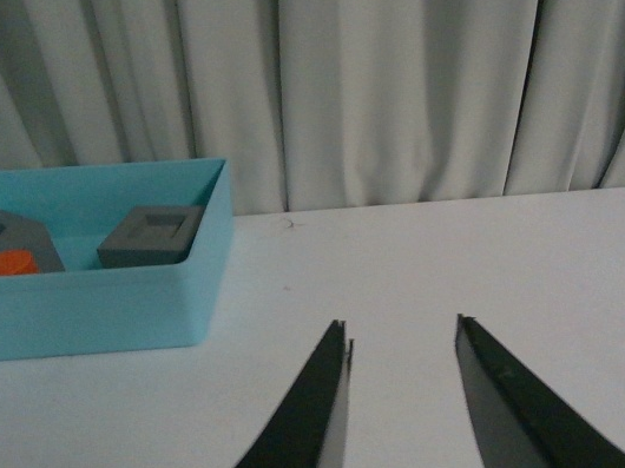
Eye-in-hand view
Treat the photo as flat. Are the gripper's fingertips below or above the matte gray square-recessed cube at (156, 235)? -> below
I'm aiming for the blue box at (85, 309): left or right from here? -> left
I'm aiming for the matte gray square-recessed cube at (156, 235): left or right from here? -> left
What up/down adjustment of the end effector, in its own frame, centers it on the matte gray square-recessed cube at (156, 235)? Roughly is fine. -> 19 centimetres down
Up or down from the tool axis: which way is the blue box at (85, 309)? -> down
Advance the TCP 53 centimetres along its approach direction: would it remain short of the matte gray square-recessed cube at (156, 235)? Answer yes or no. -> no
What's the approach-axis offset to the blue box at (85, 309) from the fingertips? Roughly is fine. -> 25 centimetres
